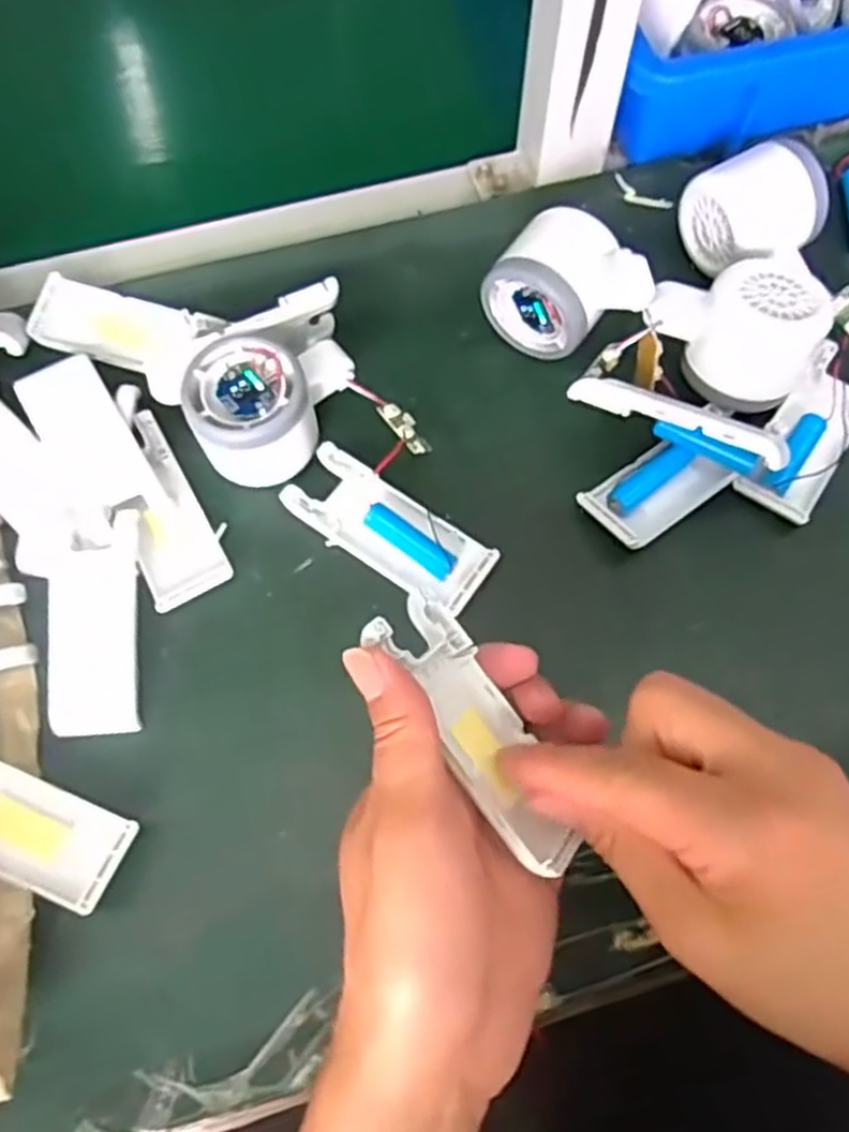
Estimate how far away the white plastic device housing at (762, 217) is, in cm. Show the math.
Endpoints: (678, 230), (827, 180)
True size ≈ 8.2 cm
Apparent size = √((827 - 678)² + (230 - 180)²) = 157 px
Focal length ≈ 810 px
Distance = focal length · true size / apparent size = 810 · 8.2 / 157 = 42.3 cm
